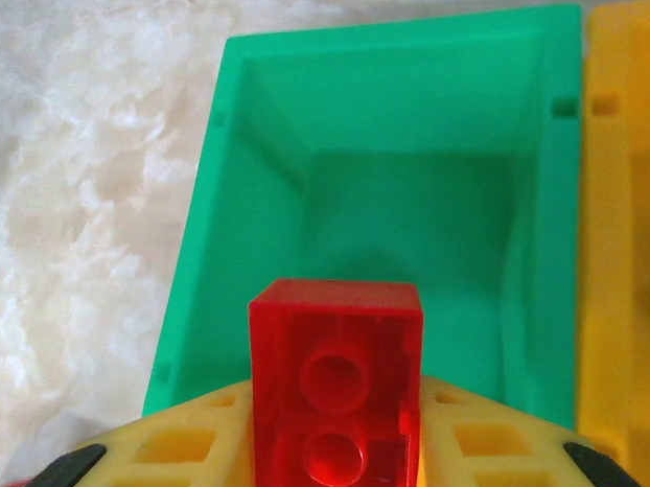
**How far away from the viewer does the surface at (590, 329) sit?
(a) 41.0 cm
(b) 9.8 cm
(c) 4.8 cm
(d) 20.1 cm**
(b)

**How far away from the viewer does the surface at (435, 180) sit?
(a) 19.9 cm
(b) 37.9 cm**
(a)

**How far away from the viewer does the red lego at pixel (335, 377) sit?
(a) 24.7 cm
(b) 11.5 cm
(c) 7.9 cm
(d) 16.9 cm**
(c)

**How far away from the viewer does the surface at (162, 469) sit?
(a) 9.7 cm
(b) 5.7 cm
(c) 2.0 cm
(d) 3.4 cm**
(b)

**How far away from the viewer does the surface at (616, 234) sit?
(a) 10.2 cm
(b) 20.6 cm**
(a)

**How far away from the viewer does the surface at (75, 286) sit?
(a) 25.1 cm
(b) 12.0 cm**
(a)

